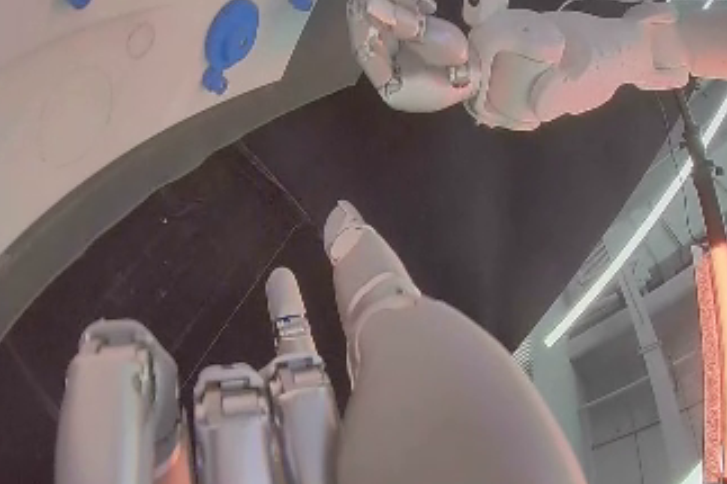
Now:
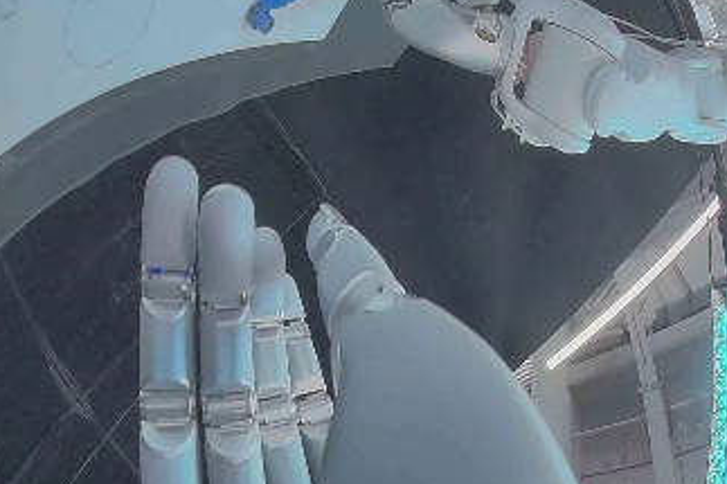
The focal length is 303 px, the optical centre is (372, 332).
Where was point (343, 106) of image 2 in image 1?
[313, 129]
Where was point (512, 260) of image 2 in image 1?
[495, 247]
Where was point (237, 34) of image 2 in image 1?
[195, 99]
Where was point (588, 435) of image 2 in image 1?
[595, 405]
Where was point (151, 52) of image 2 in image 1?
[119, 138]
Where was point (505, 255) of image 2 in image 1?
[488, 244]
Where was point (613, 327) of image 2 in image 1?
[608, 294]
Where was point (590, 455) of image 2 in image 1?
[600, 424]
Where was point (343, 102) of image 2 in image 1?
[313, 125]
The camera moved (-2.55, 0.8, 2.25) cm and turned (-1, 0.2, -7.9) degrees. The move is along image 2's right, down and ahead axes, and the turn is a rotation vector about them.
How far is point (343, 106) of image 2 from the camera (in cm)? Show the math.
In image 1: (313, 129)
Lens distortion: too large to triangulate
Depth: about 87.5 cm
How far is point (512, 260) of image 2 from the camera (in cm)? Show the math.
In image 1: (495, 247)
Lens distortion: too large to triangulate
Depth: about 106.6 cm
